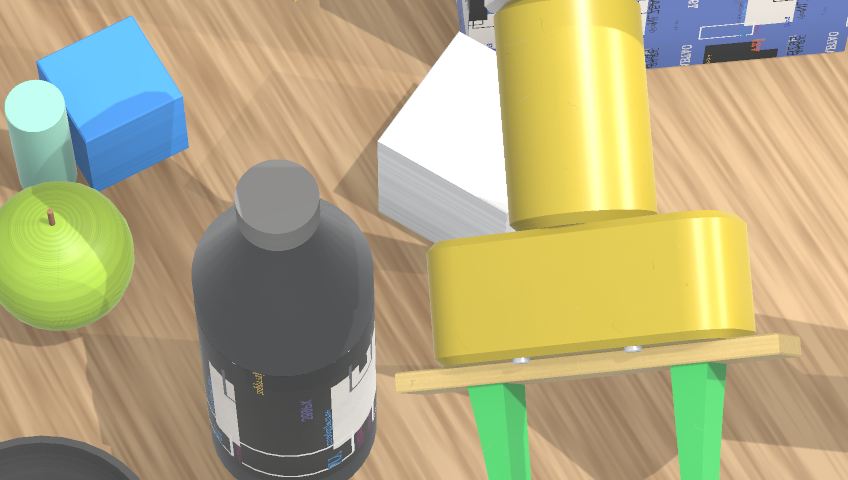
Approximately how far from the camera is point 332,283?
3.949 ft

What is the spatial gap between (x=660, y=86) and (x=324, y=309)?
0.882ft

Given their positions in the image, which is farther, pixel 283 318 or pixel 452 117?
pixel 452 117

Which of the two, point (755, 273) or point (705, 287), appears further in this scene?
point (755, 273)

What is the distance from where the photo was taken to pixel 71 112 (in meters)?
1.36

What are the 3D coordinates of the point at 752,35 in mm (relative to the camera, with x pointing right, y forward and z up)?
(139, 1406, 86)

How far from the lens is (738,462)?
1338mm

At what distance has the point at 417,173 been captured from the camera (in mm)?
1339

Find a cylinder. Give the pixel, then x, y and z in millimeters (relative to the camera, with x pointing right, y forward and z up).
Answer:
(40, 133), at (-154, 1342, 43)

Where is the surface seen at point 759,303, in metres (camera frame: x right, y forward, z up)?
(0.138, 1.371, -0.026)

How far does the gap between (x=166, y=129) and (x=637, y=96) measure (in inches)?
18.10

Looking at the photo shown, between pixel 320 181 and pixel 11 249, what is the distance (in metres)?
0.14

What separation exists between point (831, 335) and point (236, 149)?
10.26 inches

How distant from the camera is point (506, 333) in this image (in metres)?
0.95

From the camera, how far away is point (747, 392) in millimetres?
1352

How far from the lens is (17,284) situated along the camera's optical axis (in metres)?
1.32

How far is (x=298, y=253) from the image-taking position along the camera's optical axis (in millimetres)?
1188

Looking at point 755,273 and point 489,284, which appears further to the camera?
point 755,273
